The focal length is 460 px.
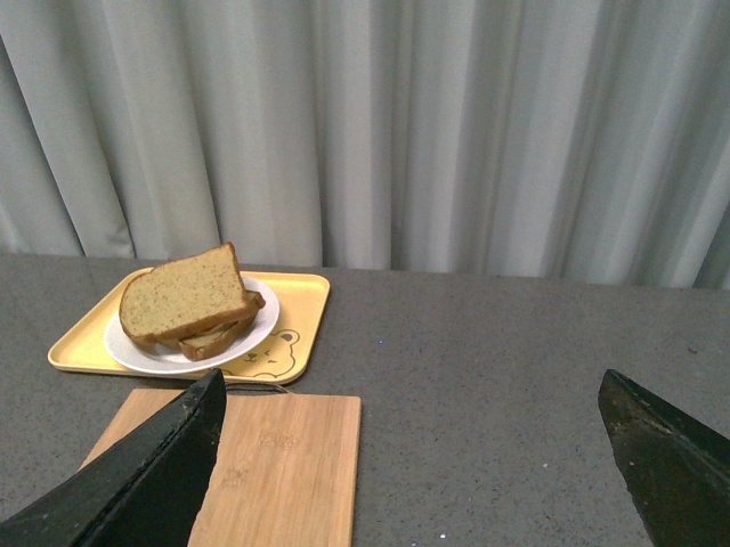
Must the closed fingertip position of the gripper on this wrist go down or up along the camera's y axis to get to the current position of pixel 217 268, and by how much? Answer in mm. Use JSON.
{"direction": "up", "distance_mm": 35}

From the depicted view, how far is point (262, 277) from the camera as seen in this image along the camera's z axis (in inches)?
27.11

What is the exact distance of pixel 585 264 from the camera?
0.724 meters

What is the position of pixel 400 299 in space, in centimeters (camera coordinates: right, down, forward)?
(5.0, 2.8, 64.5)

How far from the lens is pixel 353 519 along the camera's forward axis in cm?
35.8

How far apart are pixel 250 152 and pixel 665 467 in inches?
25.02

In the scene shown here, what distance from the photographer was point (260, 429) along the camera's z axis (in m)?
0.426

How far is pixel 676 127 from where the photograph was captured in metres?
0.590

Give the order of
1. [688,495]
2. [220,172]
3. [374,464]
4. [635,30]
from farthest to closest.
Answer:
1. [220,172]
2. [635,30]
3. [374,464]
4. [688,495]

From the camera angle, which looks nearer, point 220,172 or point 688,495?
point 688,495

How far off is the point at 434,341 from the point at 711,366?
0.319 meters

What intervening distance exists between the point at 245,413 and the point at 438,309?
0.294 meters

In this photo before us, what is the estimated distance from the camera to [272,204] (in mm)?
672

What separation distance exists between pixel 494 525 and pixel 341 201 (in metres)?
0.478

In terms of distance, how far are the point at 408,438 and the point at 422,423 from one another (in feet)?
0.079

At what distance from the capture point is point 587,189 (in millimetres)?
674

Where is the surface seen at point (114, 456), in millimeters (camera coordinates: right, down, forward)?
(-40, 28, 72)

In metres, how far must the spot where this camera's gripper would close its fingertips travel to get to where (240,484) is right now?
0.333

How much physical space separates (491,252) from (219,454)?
0.511 meters

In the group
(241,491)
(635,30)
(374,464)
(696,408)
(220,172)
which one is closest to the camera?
(241,491)

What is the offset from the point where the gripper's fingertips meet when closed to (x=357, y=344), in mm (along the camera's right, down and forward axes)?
(-17, 58, 456)

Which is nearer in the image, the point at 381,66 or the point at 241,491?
the point at 241,491

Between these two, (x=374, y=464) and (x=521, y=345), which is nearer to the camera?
(x=374, y=464)

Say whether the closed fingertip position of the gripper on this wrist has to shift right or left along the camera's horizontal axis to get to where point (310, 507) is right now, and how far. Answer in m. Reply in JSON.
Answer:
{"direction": "left", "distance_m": 0.051}

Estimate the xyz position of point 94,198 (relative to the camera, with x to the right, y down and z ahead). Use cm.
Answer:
(-41.6, -12.3, 69.1)

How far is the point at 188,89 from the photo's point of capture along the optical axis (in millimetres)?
605

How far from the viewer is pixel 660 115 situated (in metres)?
0.578
